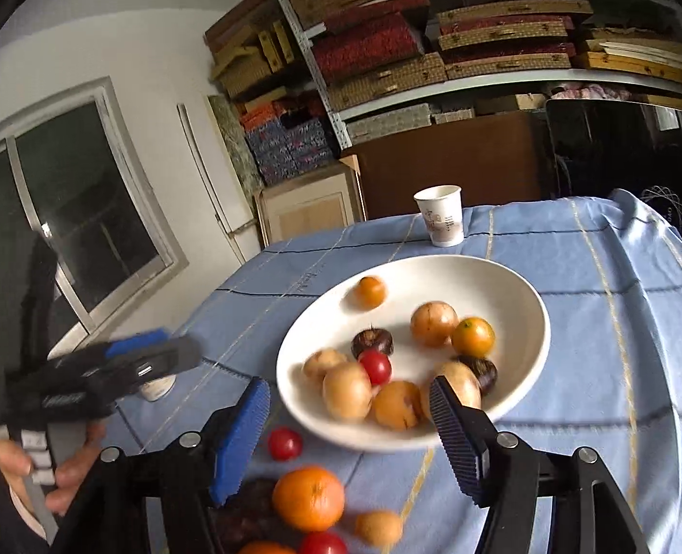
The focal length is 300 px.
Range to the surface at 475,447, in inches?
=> Maybe 2.7 inches.
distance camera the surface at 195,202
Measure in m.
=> The camera is 1.414 metres from the surface at 195,202.
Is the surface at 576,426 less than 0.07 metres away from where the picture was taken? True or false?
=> false
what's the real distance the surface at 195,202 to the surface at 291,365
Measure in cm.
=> Estimated: 143.0 centimetres.
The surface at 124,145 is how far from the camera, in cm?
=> It's roughly 109.5 centimetres from the lens.
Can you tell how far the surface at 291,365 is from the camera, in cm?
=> 28.0 centimetres or so.
